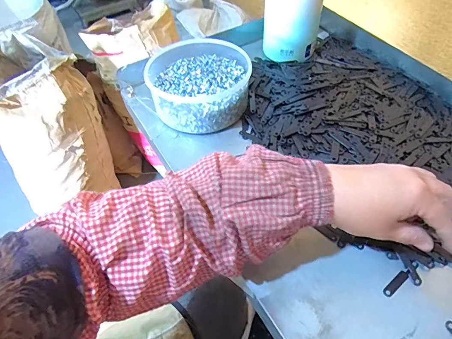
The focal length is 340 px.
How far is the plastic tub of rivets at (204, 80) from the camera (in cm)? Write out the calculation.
Opposite edges: (143, 72), (252, 72)
Physical span ≈ 16.4 cm
Span in the image = 252 - 143 = 109 px
Depth = focal length · physical span / span in the image = 340 · 16.4 / 109 = 51.2 cm
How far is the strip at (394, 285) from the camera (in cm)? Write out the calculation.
Opposite edges: (408, 270), (385, 295)
Physical span ≈ 3.4 cm
Span in the image = √((408 - 385)² + (295 - 270)²) = 34 px
Depth = focal length · physical span / span in the image = 340 · 3.4 / 34 = 34.0 cm
